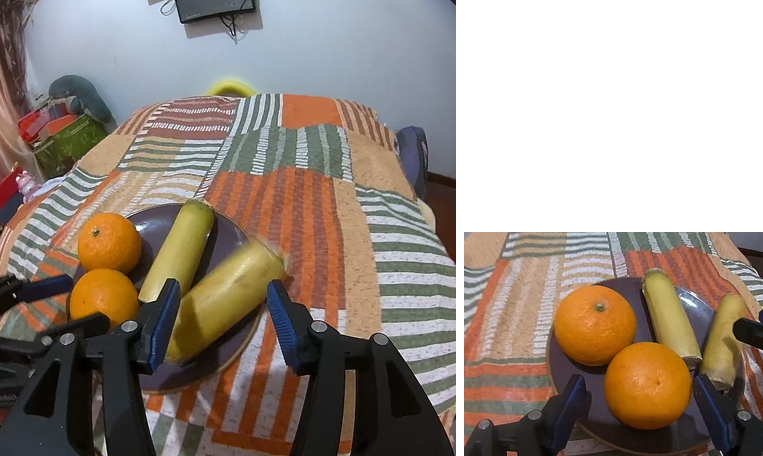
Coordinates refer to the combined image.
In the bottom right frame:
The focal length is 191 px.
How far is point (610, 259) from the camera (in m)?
0.284
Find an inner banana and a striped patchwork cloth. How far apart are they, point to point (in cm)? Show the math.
Inner banana: pixel (669, 320), depth ≈ 17.5 cm
Striped patchwork cloth: pixel (485, 320), depth ≈ 16.4 cm
Offset across the image ≈ 20.4 cm
Depth offset = 17.5 − 16.4 = 1.1 cm
Distance = √(offset across the image² + depth offset²) = √(20.4² + 1.1²) = 20.4 cm
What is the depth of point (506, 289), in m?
0.203
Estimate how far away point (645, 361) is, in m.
0.122
